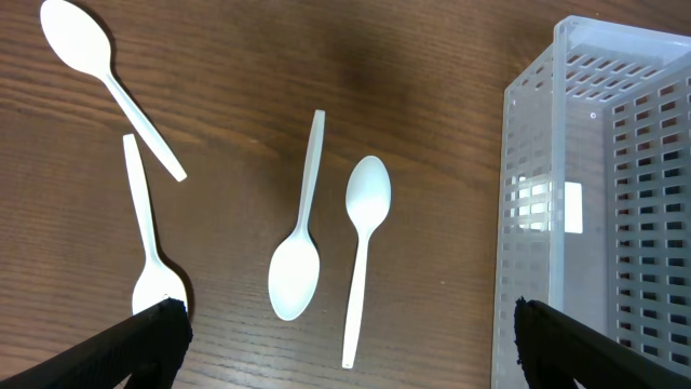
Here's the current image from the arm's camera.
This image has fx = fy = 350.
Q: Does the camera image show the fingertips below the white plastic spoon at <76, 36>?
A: yes
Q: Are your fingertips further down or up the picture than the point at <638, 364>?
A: up
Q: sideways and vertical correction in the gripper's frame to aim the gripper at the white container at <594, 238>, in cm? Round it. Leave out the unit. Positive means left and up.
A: [-22, -10]
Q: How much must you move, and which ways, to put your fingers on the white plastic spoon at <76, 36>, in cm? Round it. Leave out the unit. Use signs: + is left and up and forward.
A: [+22, +6, +23]
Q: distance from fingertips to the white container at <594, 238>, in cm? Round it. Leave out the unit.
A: 31
